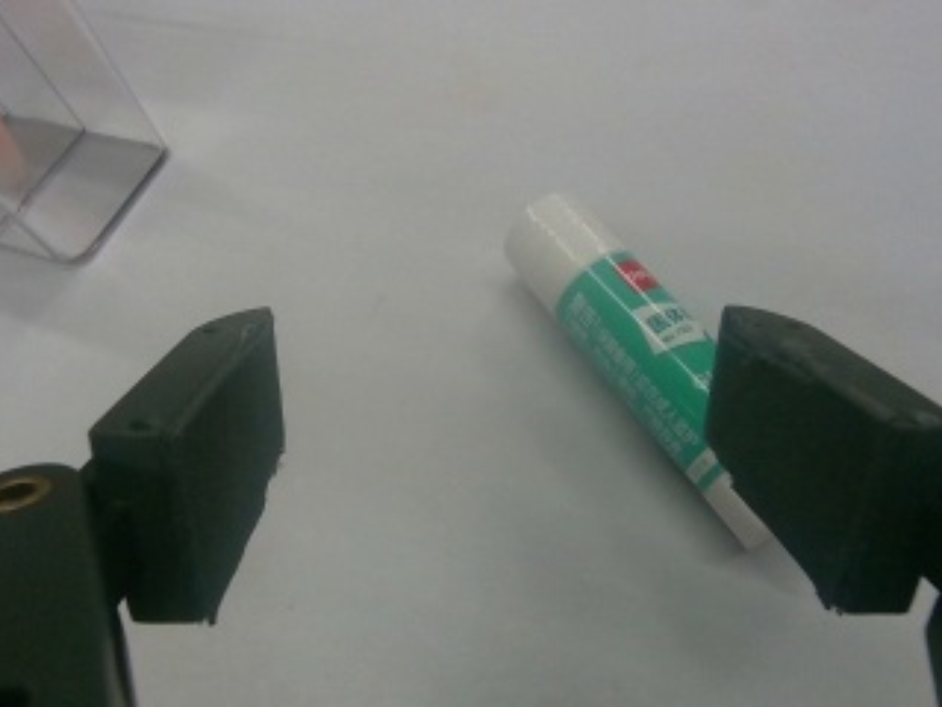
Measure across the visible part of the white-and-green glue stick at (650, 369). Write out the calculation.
True span ≈ 2.3 cm
Opposite edges: (621, 394), (700, 328)
Span in the image = √((700 - 621)² + (394 - 328)²) = 103 px
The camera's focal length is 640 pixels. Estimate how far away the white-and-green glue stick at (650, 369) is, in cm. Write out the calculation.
Distance = focal length · true span / span in the image = 640 · 2.3 / 103 = 14.3 cm
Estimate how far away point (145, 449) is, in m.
0.068
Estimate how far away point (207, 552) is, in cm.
7.5
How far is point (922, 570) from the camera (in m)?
0.069
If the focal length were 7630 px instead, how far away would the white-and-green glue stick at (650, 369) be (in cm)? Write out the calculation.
Distance = focal length · true span / span in the image = 7630 · 2.3 / 103 = 170.4 cm
